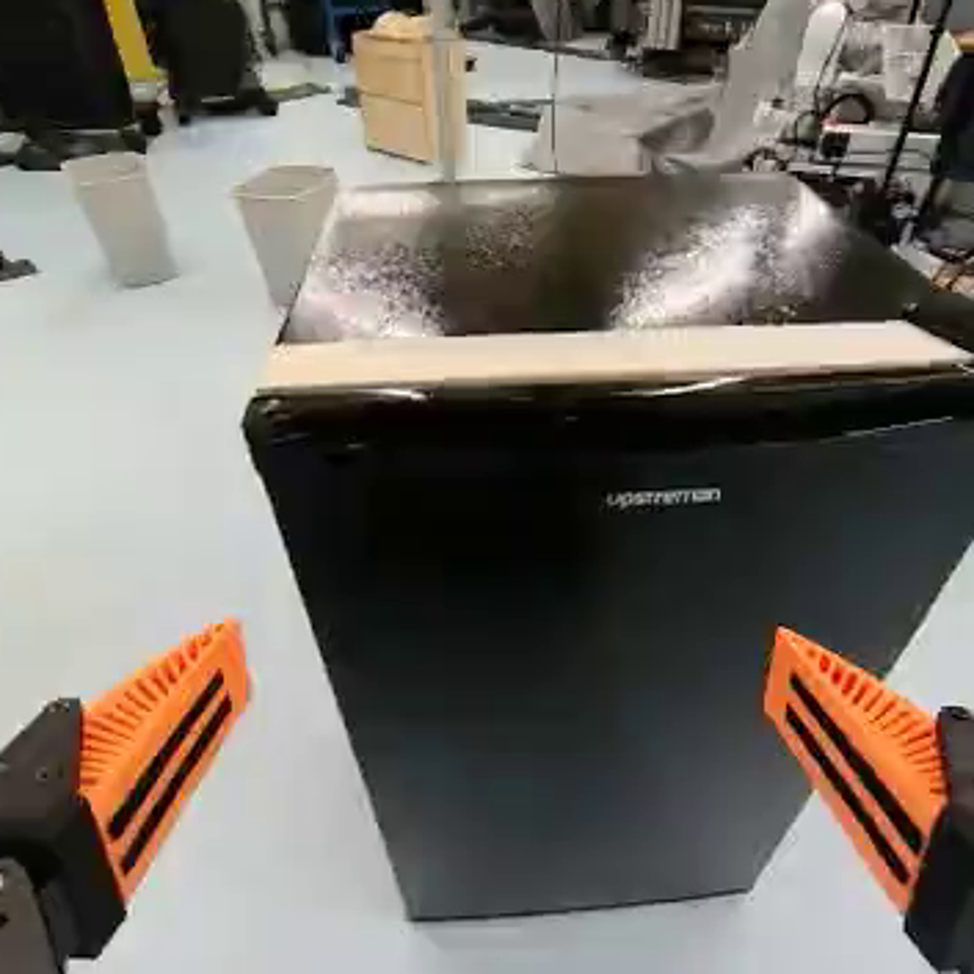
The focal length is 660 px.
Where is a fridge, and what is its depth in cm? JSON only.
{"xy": [572, 266], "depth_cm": 49.9}
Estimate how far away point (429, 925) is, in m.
0.829
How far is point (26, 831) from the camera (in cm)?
10.6
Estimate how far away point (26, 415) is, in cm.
168.7
